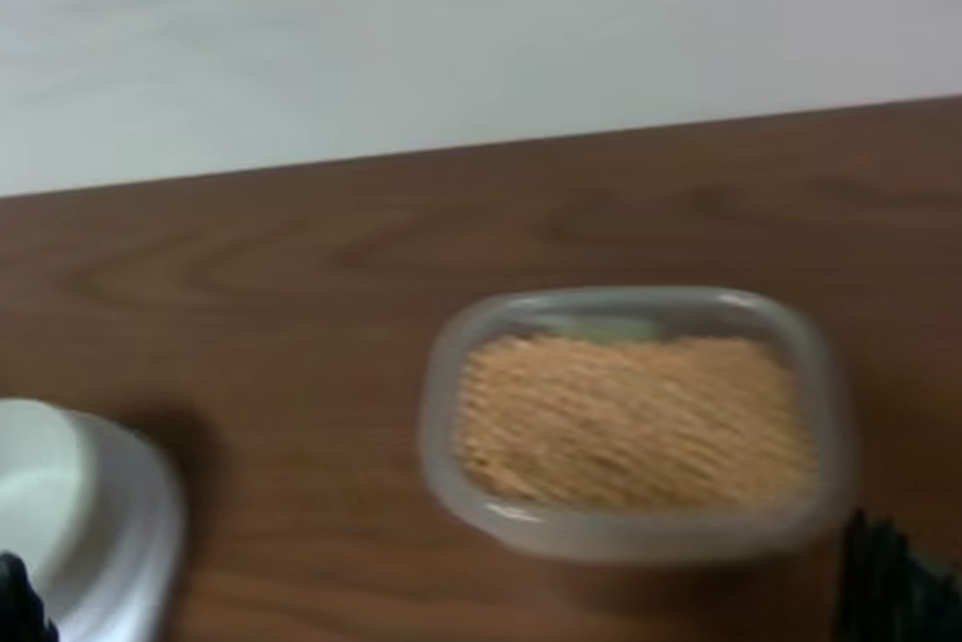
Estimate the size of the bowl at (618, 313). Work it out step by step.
True size ≈ 16.4 cm
Edges: (421, 425), (850, 425)
Apparent size = 850 − 421 = 429 px
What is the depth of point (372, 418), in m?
0.427
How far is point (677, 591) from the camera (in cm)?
33.7
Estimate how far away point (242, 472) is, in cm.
42.2
